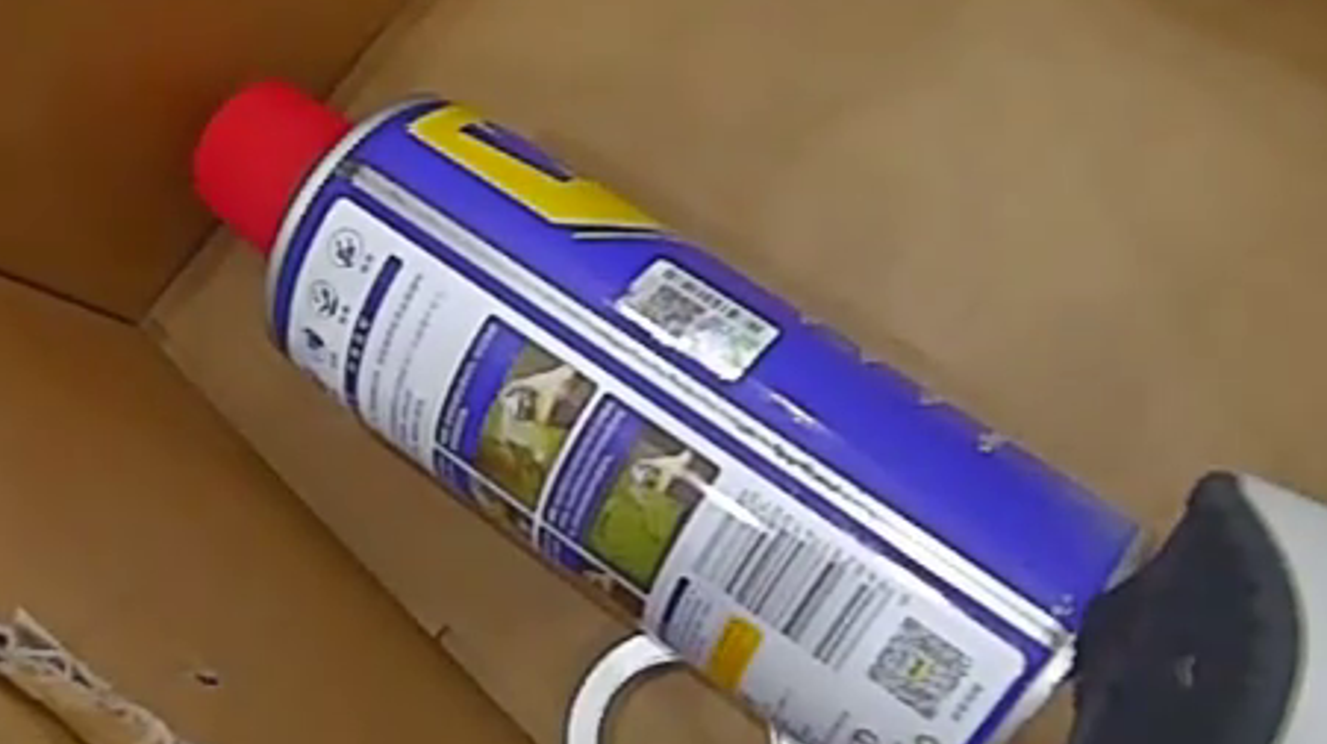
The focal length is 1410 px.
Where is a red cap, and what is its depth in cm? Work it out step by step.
Location: (266, 133)
Edge pixels: (218, 216), (302, 91)
Span in pixels = √((302 − 218)² + (216 − 91)²) = 151 px
True span ≈ 3.1 cm
Distance = focal length × true span / span in pixels = 1410 × 3.1 / 151 = 28.9 cm
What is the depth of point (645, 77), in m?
0.31
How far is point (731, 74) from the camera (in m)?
0.30
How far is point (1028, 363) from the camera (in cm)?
27.6
